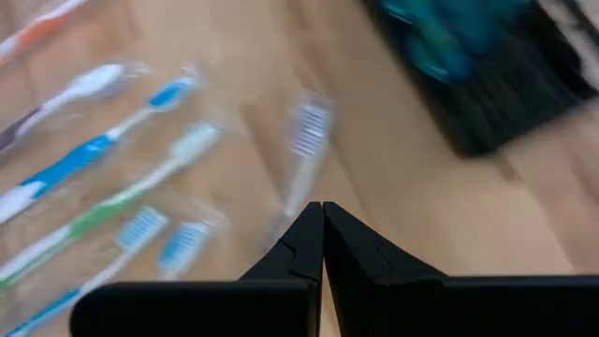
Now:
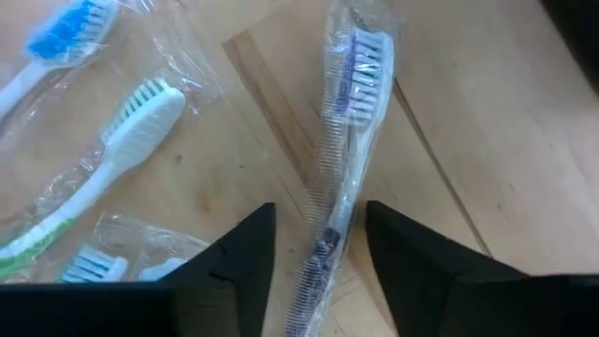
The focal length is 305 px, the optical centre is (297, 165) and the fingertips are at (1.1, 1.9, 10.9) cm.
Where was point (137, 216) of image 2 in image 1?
[181, 194]
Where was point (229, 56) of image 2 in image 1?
[242, 117]
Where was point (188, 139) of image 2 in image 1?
[216, 155]
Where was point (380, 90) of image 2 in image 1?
[321, 140]
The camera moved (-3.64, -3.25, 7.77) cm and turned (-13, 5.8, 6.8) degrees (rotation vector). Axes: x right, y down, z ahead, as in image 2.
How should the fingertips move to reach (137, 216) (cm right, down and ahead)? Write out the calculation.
Match in image 1: (181, 194)
Lens distortion: small
Without the rotation = (181, 194) rotated by (13, -5.8, -6.8) degrees = (145, 140)
Shift in y = 140 - 216 = -76 px
Pixels from centre = 140 - 165 = -25 px
Depth = (focal length · move down - pixels from centre · move ahead) / shift = (305 · (-3.25) - (-25) · 7.77) / (-76) = (-991.25 - (-194.25)) / (-76) = -797 / (-76) = 10.5 cm
Right of the camera = (x - centre x) · depth / focal length = (137 - 297) · 10.5 / 305 = -5.5 cm
Down from the camera = (y - centre y) · depth / focal length = (216 - 165) · 10.5 / 305 = 1.8 cm
Offset = (right, down, depth) - fingertips = (-5.5, 1.8, 10.5) - (1.1, 1.9, 10.9) = (-6.6, -0.1, -0.4) cm
Between the fingers? no
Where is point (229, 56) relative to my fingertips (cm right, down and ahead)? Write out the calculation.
Match in image 1: (242, 117)
Lens distortion: small
Without the rotation = (242, 117) rotated by (13, -5.8, -6.8) degrees = (195, 50)
Shift in x = 195 - 229 = -34 px
Pixels from centre = 195 - 297 = -102 px
Depth = (focal length · move right - pixels from centre · move ahead) / shift = (305 · (-3.64) - (-102) · 7.77) / (-34) = (-1110.2 - (-792.54)) / (-34) = -317.66 / (-34) = 9.3 cm
Right of the camera = (x - centre x) · depth / focal length = (229 - 297) · 9.3 / 305 = -2.1 cm
Down from the camera = (y - centre y) · depth / focal length = (56 - 165) · 9.3 / 305 = -3.3 cm
Offset = (right, down, depth) - fingertips = (-2.1, -3.3, 9.3) - (1.1, 1.9, 10.9) = (-3.2, -5.2, -1.6) cm
Between the fingers? no
